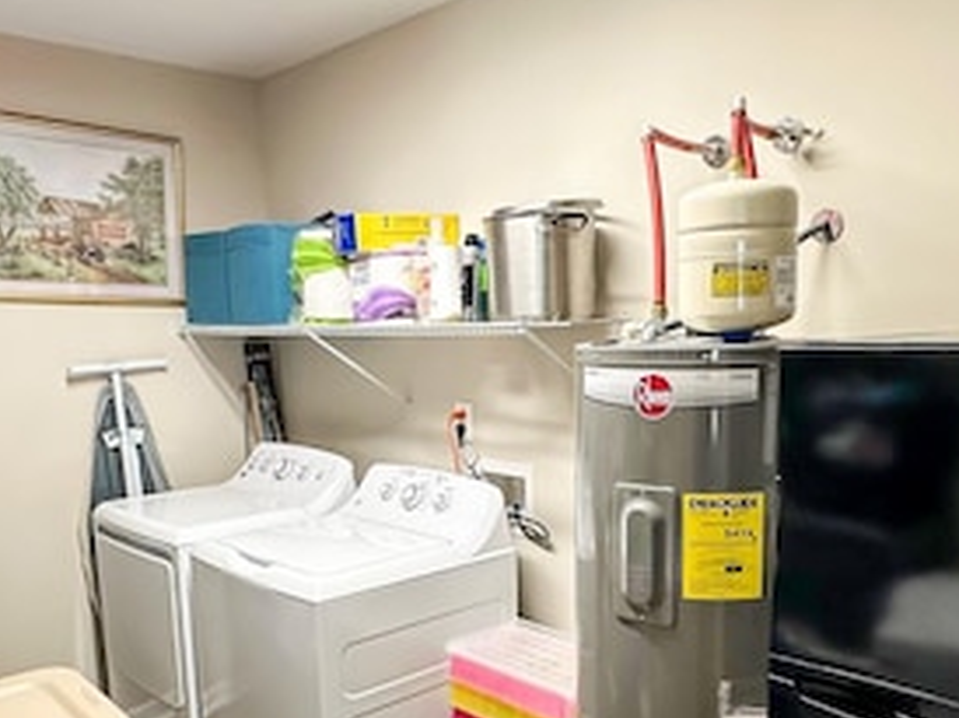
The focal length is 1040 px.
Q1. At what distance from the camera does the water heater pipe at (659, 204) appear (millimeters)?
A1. 2115 millimeters.

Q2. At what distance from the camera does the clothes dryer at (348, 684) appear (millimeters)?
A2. 2206 millimeters.

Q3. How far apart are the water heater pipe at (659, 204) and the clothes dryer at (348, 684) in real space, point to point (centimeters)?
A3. 118.5 centimeters.

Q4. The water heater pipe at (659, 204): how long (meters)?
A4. 0.362 meters.

